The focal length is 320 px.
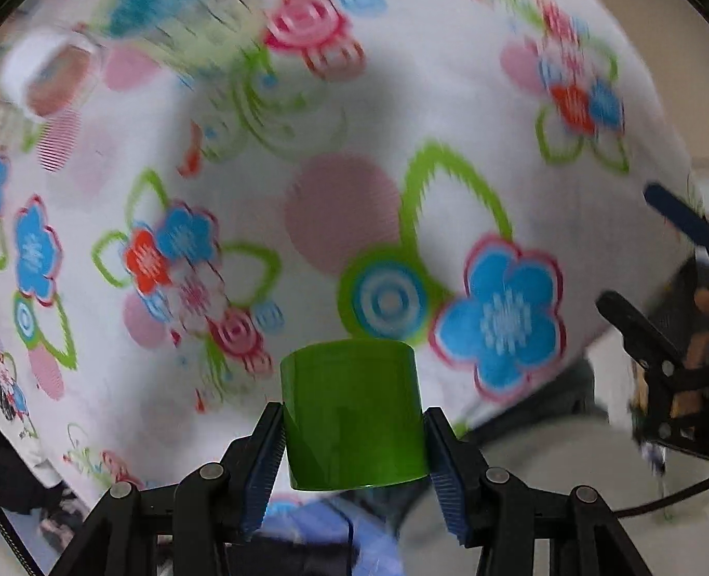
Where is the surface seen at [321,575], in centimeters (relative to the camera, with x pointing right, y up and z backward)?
(-8.6, -74.5, -58.2)

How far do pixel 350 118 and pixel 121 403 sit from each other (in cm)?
24.1

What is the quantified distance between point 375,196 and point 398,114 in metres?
0.046

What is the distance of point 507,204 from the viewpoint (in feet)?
0.488

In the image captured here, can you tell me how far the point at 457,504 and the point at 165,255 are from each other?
0.588 ft

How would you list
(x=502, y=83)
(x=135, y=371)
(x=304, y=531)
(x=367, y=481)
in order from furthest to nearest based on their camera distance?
(x=304, y=531)
(x=135, y=371)
(x=502, y=83)
(x=367, y=481)

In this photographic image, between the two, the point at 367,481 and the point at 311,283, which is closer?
the point at 367,481

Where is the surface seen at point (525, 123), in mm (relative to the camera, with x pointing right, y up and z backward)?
(92, 93, -139)

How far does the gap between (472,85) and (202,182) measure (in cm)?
15.1

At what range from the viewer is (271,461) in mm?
86

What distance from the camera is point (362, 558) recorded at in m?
0.616

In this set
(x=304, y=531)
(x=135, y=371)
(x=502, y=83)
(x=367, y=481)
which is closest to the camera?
(x=367, y=481)

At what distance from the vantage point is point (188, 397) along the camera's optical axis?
0.175 metres

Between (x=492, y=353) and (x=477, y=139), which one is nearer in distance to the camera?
(x=477, y=139)

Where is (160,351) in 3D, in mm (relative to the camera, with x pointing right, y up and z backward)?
(-120, -36, -169)

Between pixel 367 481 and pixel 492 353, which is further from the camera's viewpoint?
pixel 492 353

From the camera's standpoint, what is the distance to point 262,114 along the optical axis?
143 mm

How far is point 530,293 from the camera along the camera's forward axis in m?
0.157

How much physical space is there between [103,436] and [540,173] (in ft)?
1.204

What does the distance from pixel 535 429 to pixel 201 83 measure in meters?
0.441

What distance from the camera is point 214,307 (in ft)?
0.535

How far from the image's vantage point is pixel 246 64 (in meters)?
0.137

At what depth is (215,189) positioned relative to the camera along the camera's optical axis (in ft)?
0.496
